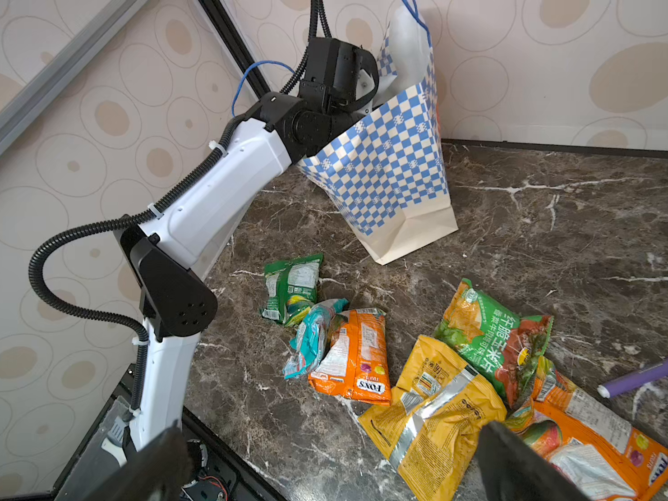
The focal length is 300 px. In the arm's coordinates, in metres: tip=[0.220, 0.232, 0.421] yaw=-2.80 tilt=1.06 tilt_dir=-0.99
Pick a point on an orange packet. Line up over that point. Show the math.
Orange packet: at (351, 373)
Going straight down, the gripper lands at: (443, 461)
Gap right in the picture ~ -0.117 m
Gap up in the picture ~ 0.109 m
Picture right, in the arm's axes = (cos(yaw), sin(yaw)) = (cos(-2.80), sin(-2.80)) = (-0.942, -0.335)
Picture up, in the arm's axes = (-sin(yaw), cos(yaw)) = (0.335, -0.942)
Move = gap right * picture right + gap up * picture up = -0.117 * (-0.942, -0.335) + 0.109 * (0.335, -0.942) = (0.147, -0.063) m
Goal = tip + move = (0.220, 0.232) + (0.147, -0.063) = (0.367, 0.169) m
Length of the move = sqrt(0.147**2 + (-0.063)**2) = 0.160 m
Lined up before moving (within 0.02 m)? 0.160 >= 0.02, so no
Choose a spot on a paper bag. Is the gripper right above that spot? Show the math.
Paper bag: at (378, 170)
Going straight down, the gripper lands at: (443, 461)
Gap right in the picture ~ -0.016 m
Gap up in the picture ~ 0.314 m
Picture right, in the arm's axes = (cos(yaw), sin(yaw)) = (cos(-2.80), sin(-2.80)) = (-0.942, -0.335)
Picture up, in the arm's axes = (-sin(yaw), cos(yaw)) = (0.335, -0.942)
Move = gap right * picture right + gap up * picture up = -0.016 * (-0.942, -0.335) + 0.314 * (0.335, -0.942) = (0.120, -0.290) m
Goal = tip + move = (0.220, 0.232) + (0.120, -0.290) = (0.340, -0.058) m
Length of the move = sqrt(0.120**2 + (-0.290)**2) = 0.314 m
Lined up (within 0.02 m)? 0.314 >= 0.02, so no
